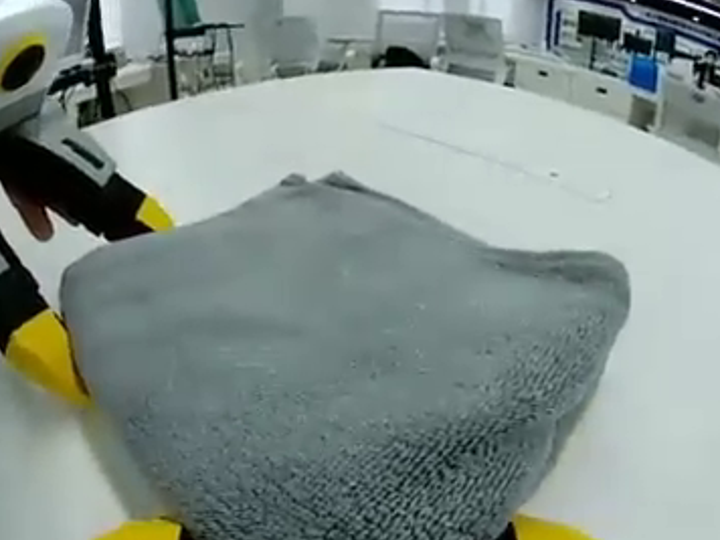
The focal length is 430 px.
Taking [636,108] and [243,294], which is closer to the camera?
[243,294]

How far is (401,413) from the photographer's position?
4.28 inches

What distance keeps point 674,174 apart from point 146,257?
643 mm

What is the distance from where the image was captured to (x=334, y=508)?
3.41 inches

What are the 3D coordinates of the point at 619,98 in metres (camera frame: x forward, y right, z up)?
(2.027, 1.506, 1.057)

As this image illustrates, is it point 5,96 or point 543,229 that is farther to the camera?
point 543,229

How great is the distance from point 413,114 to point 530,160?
0.667ft

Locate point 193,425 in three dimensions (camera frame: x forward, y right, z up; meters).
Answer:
(0.109, -0.048, -0.043)

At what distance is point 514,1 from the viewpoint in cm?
571.3

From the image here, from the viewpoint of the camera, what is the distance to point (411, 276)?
0.548 ft

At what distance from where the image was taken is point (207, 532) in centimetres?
8.5

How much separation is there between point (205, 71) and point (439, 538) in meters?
2.528

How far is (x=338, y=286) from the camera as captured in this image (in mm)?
164

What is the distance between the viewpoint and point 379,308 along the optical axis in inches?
5.97

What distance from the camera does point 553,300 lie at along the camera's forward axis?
140 millimetres

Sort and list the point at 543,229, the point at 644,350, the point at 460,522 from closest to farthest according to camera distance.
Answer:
the point at 460,522
the point at 644,350
the point at 543,229

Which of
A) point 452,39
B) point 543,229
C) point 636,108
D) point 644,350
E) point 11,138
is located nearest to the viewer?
point 11,138

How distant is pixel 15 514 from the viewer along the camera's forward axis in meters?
0.097

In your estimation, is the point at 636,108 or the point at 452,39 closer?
the point at 636,108

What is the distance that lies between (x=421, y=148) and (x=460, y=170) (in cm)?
6.7

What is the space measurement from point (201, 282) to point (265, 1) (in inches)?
210.03

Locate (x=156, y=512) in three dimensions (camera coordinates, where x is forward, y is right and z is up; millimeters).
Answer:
(110, -65, -76)

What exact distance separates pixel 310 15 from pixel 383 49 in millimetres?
1729
